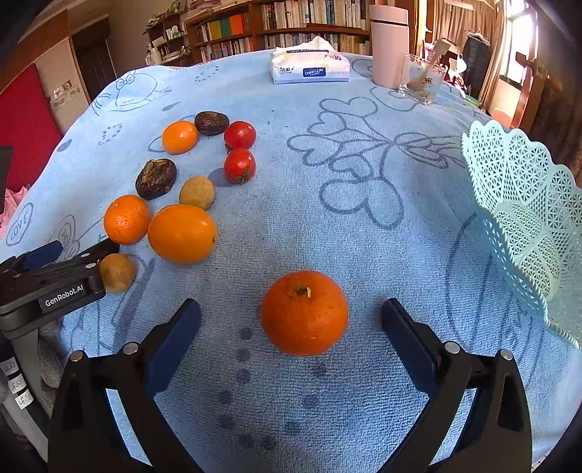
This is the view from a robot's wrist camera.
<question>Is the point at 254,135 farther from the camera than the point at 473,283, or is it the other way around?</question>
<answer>The point at 254,135</answer>
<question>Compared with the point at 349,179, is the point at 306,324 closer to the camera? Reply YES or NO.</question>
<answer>YES</answer>
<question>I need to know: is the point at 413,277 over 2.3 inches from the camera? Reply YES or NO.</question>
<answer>YES</answer>
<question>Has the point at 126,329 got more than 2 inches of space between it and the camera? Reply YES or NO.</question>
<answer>YES</answer>
